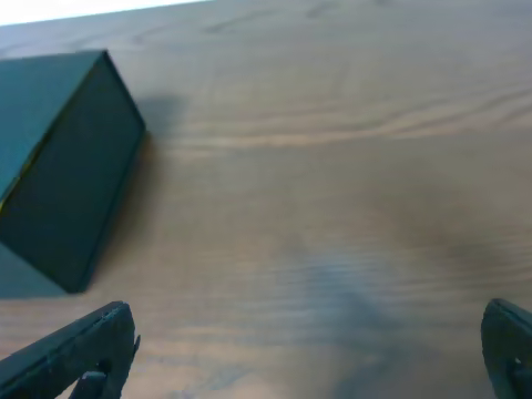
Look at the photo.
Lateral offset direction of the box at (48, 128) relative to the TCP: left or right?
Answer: Left.
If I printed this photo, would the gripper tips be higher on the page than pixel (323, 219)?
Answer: No.
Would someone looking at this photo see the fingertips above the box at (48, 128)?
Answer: No.
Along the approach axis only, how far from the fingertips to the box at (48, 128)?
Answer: 150 mm.
